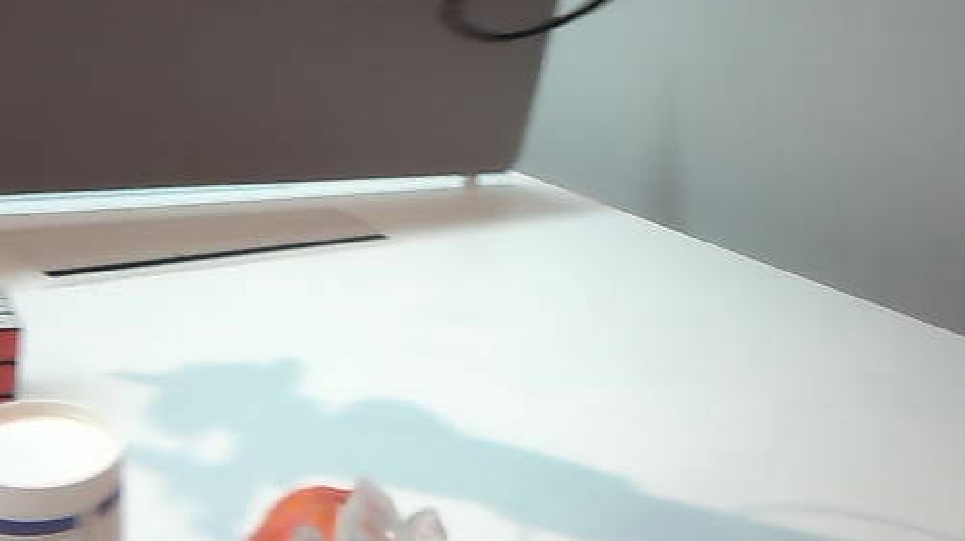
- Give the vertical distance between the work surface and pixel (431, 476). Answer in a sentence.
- Measured up from the work surface, pixel (431, 476) is at 0mm.
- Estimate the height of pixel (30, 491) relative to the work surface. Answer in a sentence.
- Measured up from the work surface, pixel (30, 491) is at 101mm.
